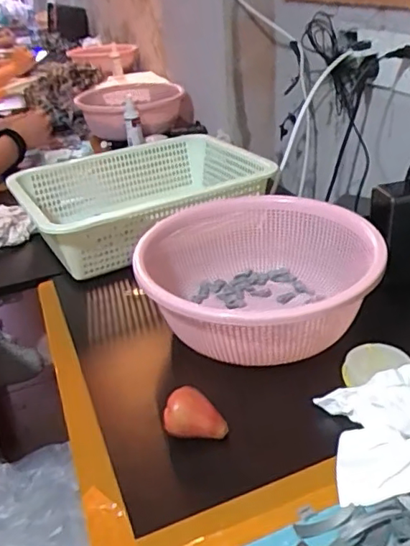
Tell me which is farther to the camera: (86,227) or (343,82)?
(343,82)

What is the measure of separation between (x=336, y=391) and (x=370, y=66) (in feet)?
2.04

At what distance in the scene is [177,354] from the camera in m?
0.64

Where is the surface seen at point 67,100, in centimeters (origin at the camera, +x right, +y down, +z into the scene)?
(-37.7, -47.3, 150.6)

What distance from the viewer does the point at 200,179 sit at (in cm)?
108.0

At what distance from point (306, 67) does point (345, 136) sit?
156mm

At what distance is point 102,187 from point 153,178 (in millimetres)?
99

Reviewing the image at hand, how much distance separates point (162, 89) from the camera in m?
1.50

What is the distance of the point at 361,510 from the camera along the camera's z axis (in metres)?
0.45

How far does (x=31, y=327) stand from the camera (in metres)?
1.74

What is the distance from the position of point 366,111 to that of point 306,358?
56.5 centimetres

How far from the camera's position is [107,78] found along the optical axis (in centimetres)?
207.7

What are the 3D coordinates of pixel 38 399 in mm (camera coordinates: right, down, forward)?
(-485, 366, 1636)

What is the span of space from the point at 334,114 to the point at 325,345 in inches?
26.13

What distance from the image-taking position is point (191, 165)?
1081 mm

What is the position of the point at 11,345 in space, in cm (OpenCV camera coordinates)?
(-51.3, 19.2, 148.3)

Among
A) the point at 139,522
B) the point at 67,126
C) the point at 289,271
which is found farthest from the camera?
the point at 67,126

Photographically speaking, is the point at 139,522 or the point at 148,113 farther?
the point at 148,113

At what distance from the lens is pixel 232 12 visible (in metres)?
1.20

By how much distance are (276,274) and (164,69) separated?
1449mm

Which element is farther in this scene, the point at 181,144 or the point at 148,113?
the point at 148,113

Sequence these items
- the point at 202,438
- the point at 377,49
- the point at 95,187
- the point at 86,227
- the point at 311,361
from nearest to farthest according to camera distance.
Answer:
1. the point at 202,438
2. the point at 311,361
3. the point at 86,227
4. the point at 377,49
5. the point at 95,187

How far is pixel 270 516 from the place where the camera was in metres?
0.46
